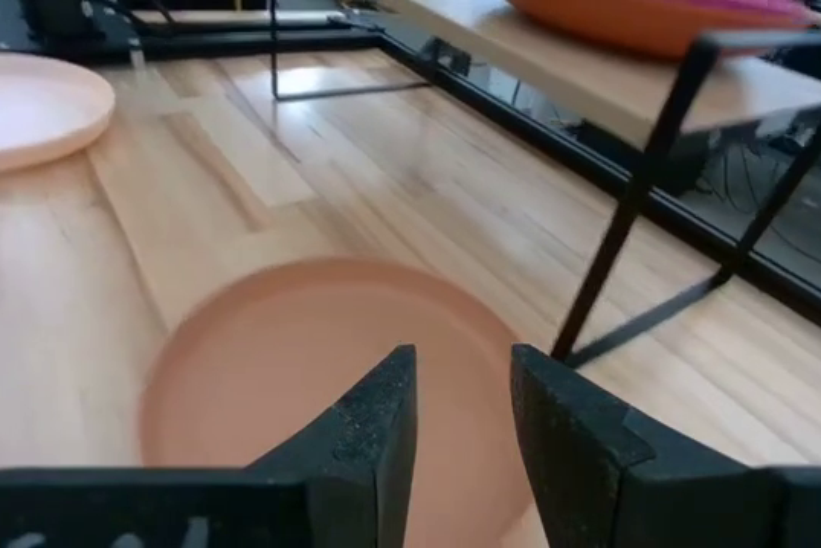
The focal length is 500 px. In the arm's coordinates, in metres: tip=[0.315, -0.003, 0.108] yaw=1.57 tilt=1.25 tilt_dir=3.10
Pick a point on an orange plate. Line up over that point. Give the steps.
Orange plate: pixel (655, 23)
Spot straight below the gripper: below the picture
Offset right in the picture ≈ 0.088 m
Offset up in the picture ≈ 0.172 m
Picture right, in the arm's axes = (cos(yaw), sin(yaw)) = (cos(1.57), sin(1.57)) = (0.001, 1.000)
Picture up, in the arm's axes = (-sin(yaw), cos(yaw)) = (-1.000, 0.001)
Move = offset right × picture right + offset up × picture up = 0.088 × (0.001, 1.000) + 0.172 × (-1.000, 0.001) = (-0.172, 0.088) m
Target = tip + move = (0.315, -0.003) + (-0.172, 0.088) = (0.143, 0.085) m
Length of the move = √((-0.172)² + 0.088²) = 0.193 m
Already lined up (within 0.02 m)? 0.193 ≥ 0.02, so no
